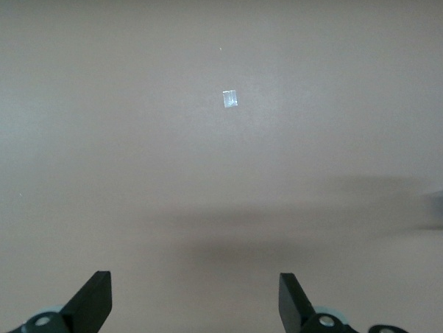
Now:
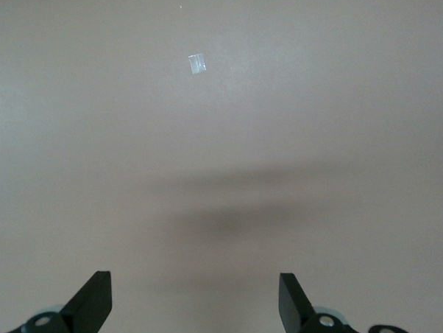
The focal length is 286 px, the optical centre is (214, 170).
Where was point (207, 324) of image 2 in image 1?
out of view
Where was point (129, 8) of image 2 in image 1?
[174, 45]
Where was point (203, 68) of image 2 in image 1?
[235, 104]
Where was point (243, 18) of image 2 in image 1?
[276, 64]
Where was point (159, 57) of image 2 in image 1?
[195, 90]
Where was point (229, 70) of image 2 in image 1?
[258, 107]
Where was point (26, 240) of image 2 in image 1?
[42, 249]
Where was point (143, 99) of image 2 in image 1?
[176, 126]
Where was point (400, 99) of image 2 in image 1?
[414, 147]
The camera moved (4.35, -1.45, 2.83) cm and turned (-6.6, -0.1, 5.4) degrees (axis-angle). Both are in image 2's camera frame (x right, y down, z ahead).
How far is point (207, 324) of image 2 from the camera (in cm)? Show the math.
In image 1: out of view, so can't triangulate
Depth: about 59.1 cm
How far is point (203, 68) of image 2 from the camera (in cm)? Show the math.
In image 1: (235, 104)
Lens distortion: small
Without the rotation = (235, 104) rotated by (6.6, 0.1, -5.4) degrees = (228, 66)
Disparity in x = 228 - 203 = 25 px
Pixels from centre = 228 - 214 = 14 px
Depth = (focal length * move right - pixels from centre * move ahead) / disparity = (286 * 4.35 - 14 * 2.83) / 25 = (1244.1 - 39.62) / 25 = 1204.48 / 25 = 48.2 cm
